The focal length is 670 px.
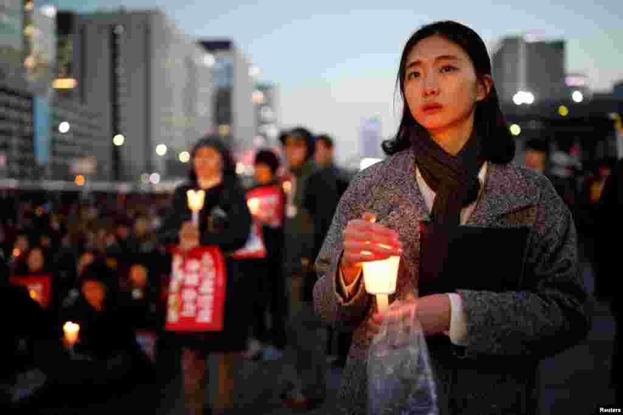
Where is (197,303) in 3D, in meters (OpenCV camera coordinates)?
(-0.83, 0.70, 4.87)

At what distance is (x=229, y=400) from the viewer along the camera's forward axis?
17.0ft

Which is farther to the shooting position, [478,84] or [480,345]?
[478,84]

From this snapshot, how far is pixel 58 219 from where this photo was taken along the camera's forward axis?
16688 mm

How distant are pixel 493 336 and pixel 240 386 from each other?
4986 mm

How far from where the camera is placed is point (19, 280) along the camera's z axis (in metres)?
7.15

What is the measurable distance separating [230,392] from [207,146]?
191cm

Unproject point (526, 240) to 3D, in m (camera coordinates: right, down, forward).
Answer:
(0.58, 0.09, 1.80)

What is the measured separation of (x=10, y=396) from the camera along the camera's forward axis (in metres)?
4.25

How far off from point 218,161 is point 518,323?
372 cm

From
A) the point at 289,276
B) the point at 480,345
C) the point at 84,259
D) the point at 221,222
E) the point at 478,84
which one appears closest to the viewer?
the point at 480,345

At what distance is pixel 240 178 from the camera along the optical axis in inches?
217

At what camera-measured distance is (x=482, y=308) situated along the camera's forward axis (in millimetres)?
1733

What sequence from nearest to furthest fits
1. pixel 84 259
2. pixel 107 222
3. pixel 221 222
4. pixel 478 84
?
pixel 478 84, pixel 221 222, pixel 84 259, pixel 107 222

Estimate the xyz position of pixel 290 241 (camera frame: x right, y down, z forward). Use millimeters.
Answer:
(-193, 314, 6188)

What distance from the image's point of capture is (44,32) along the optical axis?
58.2 meters

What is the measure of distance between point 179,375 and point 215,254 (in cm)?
264

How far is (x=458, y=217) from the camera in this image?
6.00 ft

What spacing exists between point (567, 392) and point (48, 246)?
701cm

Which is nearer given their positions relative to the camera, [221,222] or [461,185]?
[461,185]

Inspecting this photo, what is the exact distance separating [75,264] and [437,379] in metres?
8.81

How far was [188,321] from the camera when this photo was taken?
15.9 ft

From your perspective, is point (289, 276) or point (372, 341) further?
point (289, 276)
